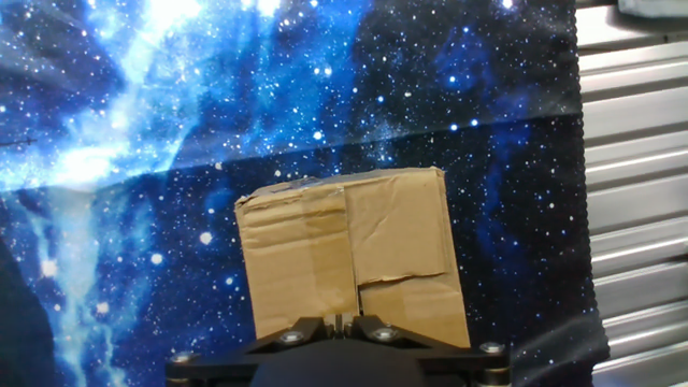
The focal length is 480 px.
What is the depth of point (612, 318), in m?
0.440
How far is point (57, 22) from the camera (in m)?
0.352
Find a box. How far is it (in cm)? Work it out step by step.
Location: (347, 243)
Opposite edges: (248, 280), (453, 254)
Apparent span = sqrt((453 - 248)**2 + (280 - 254)**2) = 207 px
True span ~ 10.8 cm
Depth = focal length * true span / apparent span = 480 * 10.8 / 207 = 25.0 cm
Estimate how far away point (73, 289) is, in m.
0.365
